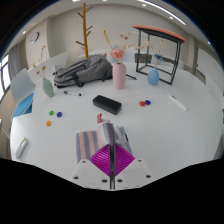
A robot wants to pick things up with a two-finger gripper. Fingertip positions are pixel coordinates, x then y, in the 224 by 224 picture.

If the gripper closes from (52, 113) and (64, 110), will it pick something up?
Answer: No

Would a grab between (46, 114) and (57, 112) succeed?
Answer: Yes

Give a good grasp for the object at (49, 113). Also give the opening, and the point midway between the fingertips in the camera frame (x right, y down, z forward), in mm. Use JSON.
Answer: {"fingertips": [[48, 116], [54, 110]], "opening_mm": 45, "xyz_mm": [-321, 8, 382]}

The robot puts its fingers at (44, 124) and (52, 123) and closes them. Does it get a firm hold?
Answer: Yes

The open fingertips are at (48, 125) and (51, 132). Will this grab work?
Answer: No

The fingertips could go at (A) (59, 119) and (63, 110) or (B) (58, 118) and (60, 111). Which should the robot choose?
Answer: B

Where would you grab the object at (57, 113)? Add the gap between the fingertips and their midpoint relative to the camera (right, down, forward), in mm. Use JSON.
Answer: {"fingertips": [[57, 119], [61, 110]], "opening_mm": 58, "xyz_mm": [-257, 16, 373]}

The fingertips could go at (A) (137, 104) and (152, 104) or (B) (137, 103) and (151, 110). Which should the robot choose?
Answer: A

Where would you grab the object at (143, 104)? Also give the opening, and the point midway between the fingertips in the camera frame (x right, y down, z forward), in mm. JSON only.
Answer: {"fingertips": [[137, 104], [151, 103]], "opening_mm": 82, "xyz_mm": [162, -39, 412]}

